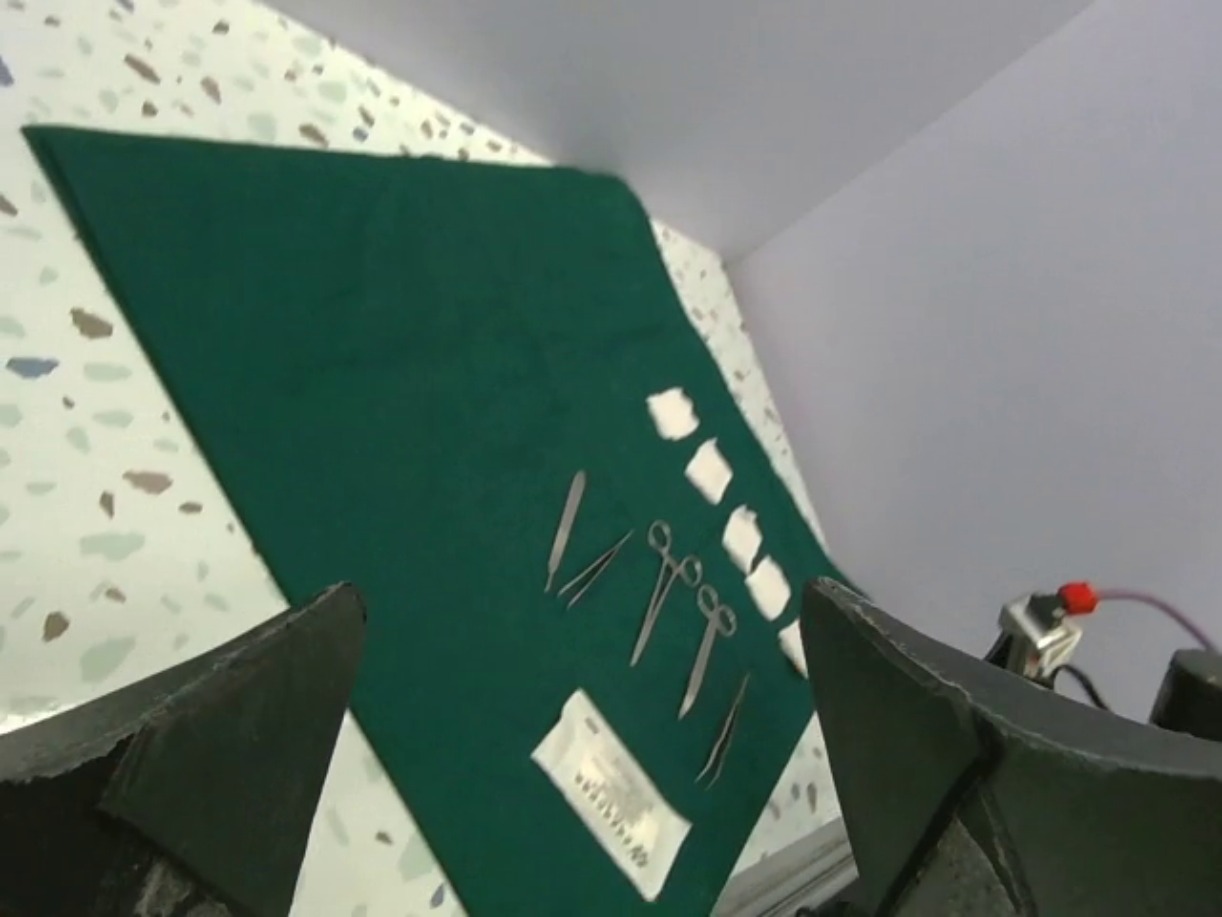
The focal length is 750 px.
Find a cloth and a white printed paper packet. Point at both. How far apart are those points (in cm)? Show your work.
Cloth: pixel (396, 344), depth ≈ 51.8 cm
White printed paper packet: pixel (583, 755), depth ≈ 48.2 cm
Gap across the image ≈ 30.3 cm
Depth gap = 51.8 − 48.2 = 3.6 cm
Total distance = √(gap across the image² + depth gap²) = √(30.3² + 3.6²) = 30.5 cm
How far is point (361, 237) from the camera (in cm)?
54.2
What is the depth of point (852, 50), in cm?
77.7
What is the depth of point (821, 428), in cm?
95.7
